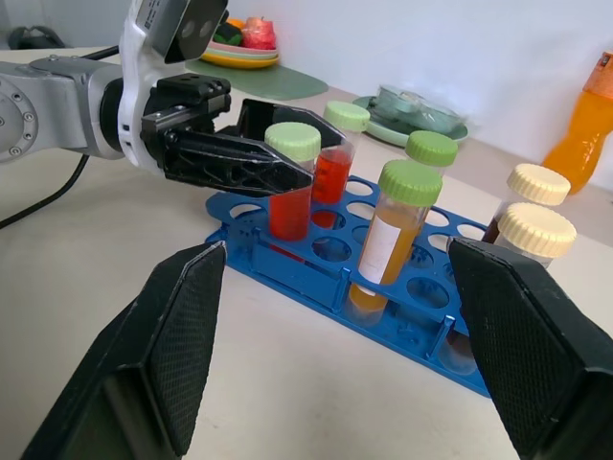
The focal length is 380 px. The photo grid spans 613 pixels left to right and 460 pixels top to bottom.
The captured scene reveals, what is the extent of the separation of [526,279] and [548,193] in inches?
7.46

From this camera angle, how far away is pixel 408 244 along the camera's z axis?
0.217 metres

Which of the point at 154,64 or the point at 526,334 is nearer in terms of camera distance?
the point at 526,334

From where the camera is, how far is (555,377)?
0.200ft

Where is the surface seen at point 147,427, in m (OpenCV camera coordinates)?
(-0.026, 0.032, 0.062)

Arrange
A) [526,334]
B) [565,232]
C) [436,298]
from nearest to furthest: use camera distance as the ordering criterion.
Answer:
[526,334] → [565,232] → [436,298]

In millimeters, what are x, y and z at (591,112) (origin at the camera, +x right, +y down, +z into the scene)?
(369, -153, 481)

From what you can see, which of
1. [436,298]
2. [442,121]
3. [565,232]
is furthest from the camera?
[442,121]

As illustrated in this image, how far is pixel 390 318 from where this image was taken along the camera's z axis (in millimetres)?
252

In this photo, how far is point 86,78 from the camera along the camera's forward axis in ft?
0.710

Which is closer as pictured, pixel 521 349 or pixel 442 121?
pixel 521 349

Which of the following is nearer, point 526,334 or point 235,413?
point 526,334

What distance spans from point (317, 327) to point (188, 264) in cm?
19.9

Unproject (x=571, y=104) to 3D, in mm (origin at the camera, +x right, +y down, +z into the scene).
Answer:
(400, -190, 560)

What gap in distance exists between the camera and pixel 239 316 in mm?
262

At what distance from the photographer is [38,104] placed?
0.707 ft

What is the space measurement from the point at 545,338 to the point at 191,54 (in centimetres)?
21.9

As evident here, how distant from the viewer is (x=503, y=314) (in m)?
0.074

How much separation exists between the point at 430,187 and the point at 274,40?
0.707m

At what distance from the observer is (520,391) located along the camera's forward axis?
0.069 metres

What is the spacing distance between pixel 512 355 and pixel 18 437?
0.738 feet

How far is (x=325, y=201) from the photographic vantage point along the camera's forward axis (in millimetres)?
300

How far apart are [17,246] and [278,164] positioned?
227 millimetres
